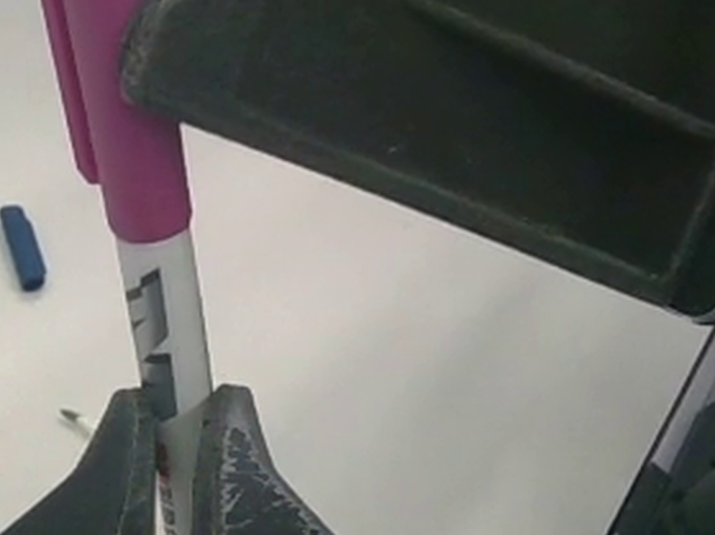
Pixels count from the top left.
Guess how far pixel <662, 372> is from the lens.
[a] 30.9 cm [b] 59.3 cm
[b]

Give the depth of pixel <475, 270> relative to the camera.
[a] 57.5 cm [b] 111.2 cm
[a]

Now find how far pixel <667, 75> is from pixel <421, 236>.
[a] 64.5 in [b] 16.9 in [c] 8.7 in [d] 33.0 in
[b]

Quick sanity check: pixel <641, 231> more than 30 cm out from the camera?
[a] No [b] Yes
[a]

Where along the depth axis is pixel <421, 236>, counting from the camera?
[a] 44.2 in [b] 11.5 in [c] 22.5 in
[c]

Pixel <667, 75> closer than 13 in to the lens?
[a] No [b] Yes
[b]

